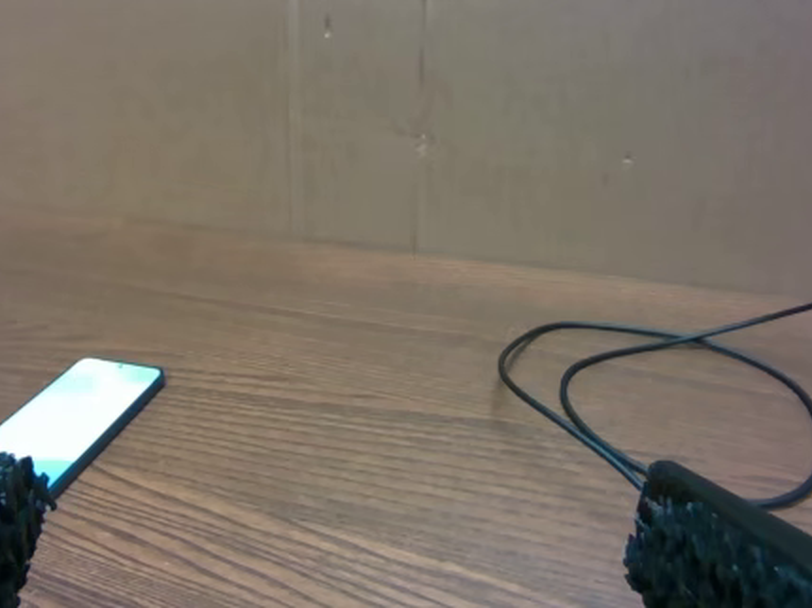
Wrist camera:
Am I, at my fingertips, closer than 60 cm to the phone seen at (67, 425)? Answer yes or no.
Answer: Yes
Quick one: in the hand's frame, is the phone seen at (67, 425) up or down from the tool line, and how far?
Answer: Down by 18.9 cm
